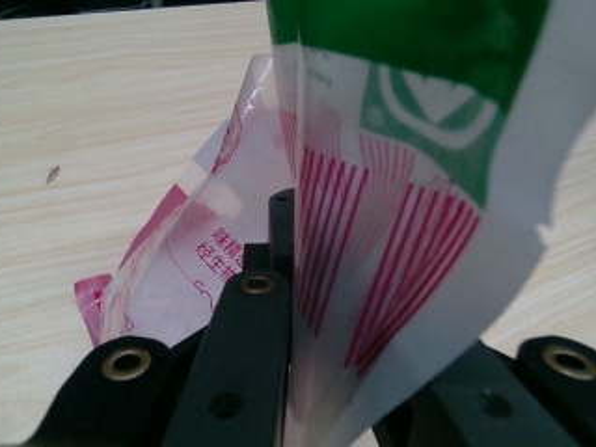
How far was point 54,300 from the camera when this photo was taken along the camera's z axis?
0.20 m

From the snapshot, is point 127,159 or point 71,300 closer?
point 71,300

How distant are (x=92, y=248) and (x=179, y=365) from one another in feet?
0.60

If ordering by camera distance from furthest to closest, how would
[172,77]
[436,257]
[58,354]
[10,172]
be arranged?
[172,77] → [10,172] → [58,354] → [436,257]

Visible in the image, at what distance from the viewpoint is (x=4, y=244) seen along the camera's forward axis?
21.2cm

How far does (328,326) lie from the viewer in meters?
0.07

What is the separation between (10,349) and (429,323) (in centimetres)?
19.9

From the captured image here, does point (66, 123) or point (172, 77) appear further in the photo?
point (172, 77)

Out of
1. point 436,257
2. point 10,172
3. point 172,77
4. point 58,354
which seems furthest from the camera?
point 172,77

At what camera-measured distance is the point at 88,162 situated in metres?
0.26

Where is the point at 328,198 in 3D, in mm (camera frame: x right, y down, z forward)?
(5, -4, 68)

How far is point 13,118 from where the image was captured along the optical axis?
274 millimetres

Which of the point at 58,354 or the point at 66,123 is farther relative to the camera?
the point at 66,123

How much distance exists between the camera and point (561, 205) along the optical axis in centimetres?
29.4

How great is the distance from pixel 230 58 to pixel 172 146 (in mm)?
126

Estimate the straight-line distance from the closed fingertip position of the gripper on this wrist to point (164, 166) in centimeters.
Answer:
18.3

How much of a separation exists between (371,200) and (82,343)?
7.03 inches

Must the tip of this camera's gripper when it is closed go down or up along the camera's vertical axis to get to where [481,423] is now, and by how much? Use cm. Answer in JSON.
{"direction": "down", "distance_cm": 2.2}

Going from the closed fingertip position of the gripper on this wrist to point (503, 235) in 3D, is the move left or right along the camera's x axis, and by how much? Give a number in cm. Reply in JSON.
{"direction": "right", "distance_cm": 2.1}

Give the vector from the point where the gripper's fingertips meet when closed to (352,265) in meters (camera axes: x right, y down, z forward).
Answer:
(0.005, 0.005, -0.046)

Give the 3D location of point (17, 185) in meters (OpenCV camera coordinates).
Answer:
(-0.172, -0.023, 0.238)

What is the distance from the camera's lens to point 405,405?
0.06 metres

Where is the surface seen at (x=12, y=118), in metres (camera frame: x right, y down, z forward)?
(-0.202, -0.075, 0.274)

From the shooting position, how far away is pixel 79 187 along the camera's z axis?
244 mm

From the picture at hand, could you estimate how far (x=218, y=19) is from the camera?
402 mm

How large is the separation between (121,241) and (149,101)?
0.13 metres

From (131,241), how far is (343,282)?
0.19m
